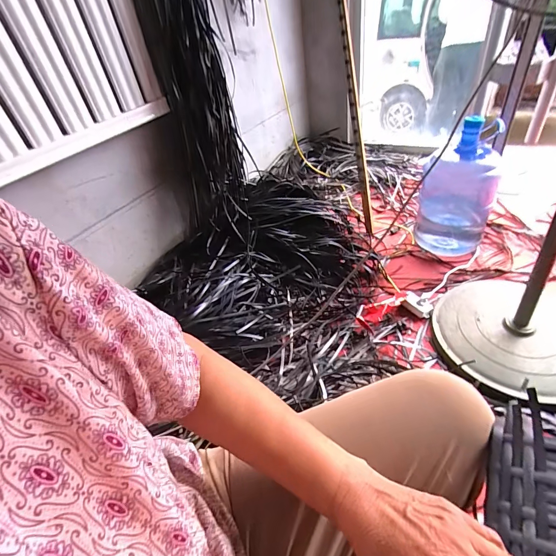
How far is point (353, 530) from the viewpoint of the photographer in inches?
10.69

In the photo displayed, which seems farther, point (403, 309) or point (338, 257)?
point (338, 257)

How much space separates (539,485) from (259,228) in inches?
45.99

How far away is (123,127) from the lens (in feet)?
3.622

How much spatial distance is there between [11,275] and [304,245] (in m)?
1.196

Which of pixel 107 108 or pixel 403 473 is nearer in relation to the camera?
pixel 403 473

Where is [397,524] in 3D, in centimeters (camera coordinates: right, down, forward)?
(9.5, 19.6, 25.9)

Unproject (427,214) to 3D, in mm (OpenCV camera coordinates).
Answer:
(625, -266, 1362)

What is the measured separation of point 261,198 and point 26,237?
4.468 ft

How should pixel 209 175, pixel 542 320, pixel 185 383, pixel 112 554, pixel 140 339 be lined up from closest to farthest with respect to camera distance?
pixel 112 554
pixel 140 339
pixel 185 383
pixel 542 320
pixel 209 175

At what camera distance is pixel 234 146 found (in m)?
1.344

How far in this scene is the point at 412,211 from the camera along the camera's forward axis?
1598 millimetres

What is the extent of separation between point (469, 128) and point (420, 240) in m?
0.450

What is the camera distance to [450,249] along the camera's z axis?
1.310m

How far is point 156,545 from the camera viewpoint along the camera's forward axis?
0.182m

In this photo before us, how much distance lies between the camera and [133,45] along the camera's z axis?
98.0 cm

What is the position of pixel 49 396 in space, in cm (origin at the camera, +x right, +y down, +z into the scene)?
(-10.6, 5.5, 15.1)

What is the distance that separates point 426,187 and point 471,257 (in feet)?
1.079

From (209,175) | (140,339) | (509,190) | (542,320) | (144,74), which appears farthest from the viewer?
(509,190)

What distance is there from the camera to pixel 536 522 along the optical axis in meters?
0.287

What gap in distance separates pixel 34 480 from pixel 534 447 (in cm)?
41.9

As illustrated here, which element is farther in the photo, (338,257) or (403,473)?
(338,257)

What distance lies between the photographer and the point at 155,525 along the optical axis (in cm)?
18.3
